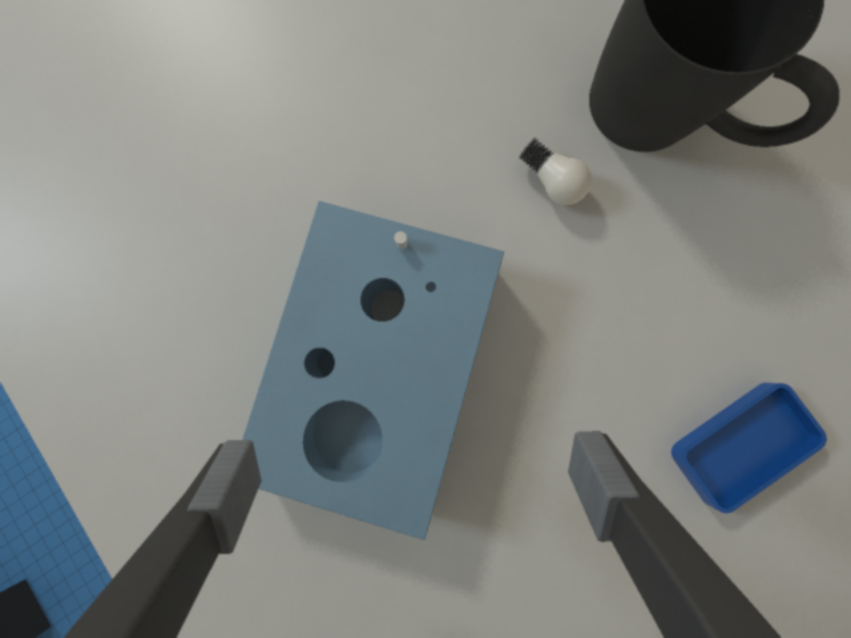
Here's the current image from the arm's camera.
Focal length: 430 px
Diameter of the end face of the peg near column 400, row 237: 0.2 in
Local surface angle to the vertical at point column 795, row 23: 1°
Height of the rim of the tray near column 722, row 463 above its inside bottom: 0.3 in
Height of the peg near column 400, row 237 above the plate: 0.4 in
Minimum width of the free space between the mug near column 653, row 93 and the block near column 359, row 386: 3.7 in
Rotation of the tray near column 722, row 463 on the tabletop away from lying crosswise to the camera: 34°
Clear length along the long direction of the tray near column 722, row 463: 2.5 in
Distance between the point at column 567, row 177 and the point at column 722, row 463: 6.6 in
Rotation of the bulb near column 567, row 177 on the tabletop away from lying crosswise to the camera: 42°
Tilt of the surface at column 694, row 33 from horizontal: 83°
